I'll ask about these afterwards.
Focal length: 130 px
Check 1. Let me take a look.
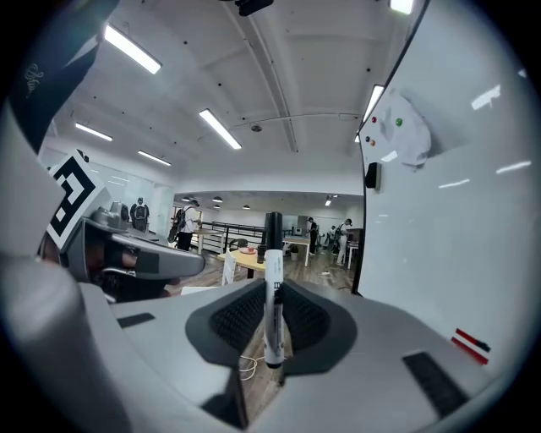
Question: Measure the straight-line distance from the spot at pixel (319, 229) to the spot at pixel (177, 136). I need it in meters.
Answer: 5.77m

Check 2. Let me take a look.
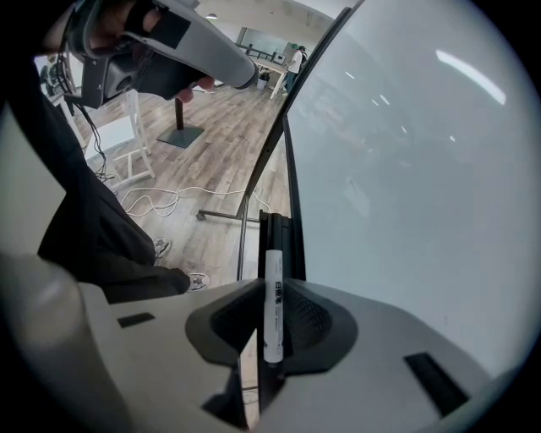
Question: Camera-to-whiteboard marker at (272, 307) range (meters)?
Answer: 0.10m

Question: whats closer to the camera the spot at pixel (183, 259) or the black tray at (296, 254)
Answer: the black tray at (296, 254)

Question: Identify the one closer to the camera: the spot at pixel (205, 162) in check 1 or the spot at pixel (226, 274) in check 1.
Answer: the spot at pixel (226, 274) in check 1

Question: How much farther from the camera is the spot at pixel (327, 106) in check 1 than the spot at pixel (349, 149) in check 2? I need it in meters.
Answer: 1.73m

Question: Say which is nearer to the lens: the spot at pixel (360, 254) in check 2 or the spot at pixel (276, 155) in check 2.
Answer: the spot at pixel (360, 254) in check 2

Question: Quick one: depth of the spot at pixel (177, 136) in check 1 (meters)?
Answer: 2.87m

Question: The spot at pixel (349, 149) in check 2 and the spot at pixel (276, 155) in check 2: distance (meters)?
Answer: 1.61m

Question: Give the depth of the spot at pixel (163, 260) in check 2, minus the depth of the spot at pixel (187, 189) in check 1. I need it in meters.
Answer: -3.64m

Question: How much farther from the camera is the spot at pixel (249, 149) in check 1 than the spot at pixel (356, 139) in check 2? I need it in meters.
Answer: 3.42m

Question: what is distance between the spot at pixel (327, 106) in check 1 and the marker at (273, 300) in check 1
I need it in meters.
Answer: 2.91m

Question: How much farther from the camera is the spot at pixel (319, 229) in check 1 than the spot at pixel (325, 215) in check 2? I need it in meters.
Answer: 4.68m

